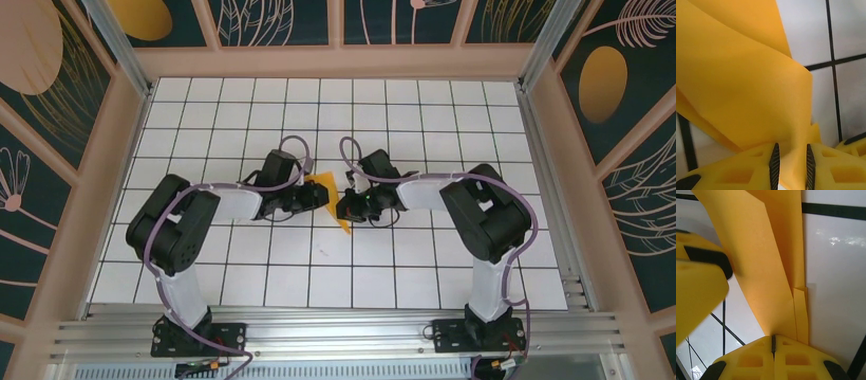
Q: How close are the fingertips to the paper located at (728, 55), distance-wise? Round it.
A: 5 cm.
